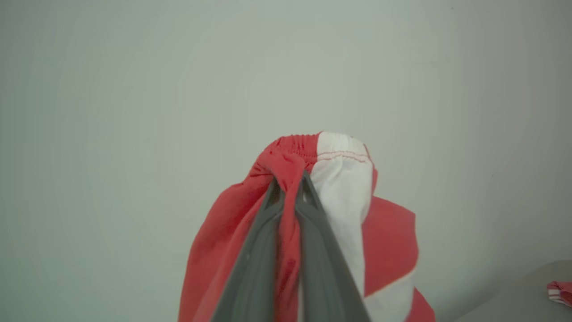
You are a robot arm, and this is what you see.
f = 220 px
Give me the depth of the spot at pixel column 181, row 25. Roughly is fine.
38cm
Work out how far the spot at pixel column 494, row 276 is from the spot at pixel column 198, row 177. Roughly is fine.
83cm
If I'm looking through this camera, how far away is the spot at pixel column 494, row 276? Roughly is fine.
58cm
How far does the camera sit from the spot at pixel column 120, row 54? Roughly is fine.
37cm
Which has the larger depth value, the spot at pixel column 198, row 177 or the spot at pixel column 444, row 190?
The spot at pixel column 444, row 190
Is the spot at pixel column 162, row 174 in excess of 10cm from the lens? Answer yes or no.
Yes
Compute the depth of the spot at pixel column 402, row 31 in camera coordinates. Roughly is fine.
47cm
